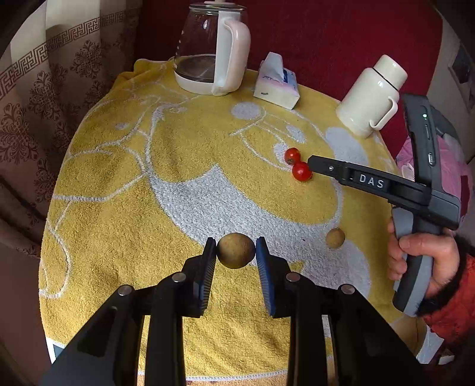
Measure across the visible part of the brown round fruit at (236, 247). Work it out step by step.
True span ~ 2.5 cm
Opposite edges: (236, 232), (236, 269)
Apparent span = 269 - 232 = 37 px
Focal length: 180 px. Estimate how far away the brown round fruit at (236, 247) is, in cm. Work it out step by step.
Depth = focal length * true span / apparent span = 180 * 2.5 / 37 = 12.2 cm
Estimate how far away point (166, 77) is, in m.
0.314
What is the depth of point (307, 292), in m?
0.065
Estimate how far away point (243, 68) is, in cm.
23.5
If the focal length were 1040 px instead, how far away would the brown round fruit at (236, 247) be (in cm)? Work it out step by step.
Depth = focal length * true span / apparent span = 1040 * 2.5 / 37 = 70.3 cm
